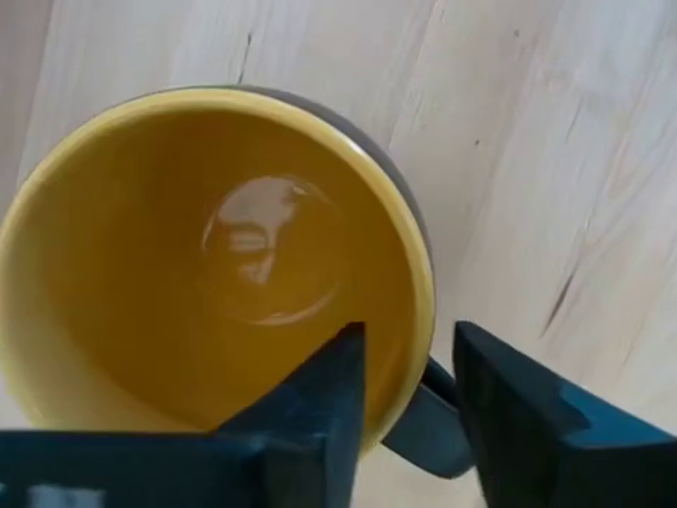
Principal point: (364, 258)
Vector, fingertips to the handle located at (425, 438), camera axes x right, y up, z backward, inches. 0.2, -1.1, -0.4
The yellow-lined mug's position minus the fingertip position, in camera axes x right, y up, z backward, units of inches: what is it? -2.4, 1.1, -1.8
